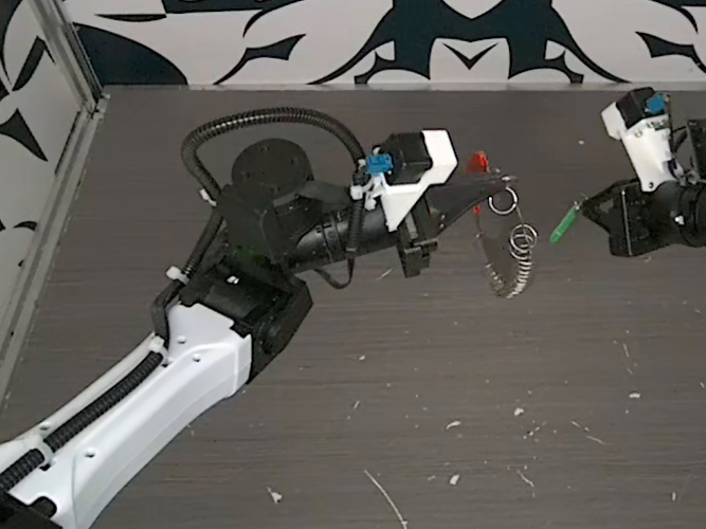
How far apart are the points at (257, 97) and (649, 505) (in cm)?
79.6
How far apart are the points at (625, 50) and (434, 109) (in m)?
0.311
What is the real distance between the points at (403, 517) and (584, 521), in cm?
18.9
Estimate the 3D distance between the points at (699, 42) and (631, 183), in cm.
58.8
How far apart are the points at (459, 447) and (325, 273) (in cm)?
32.1
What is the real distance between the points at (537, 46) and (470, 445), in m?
0.616
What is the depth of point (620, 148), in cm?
74.1
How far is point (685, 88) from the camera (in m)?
1.261
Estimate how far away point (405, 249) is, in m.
0.624
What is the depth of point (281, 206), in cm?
57.1
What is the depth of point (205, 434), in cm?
89.5
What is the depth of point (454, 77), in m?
1.266
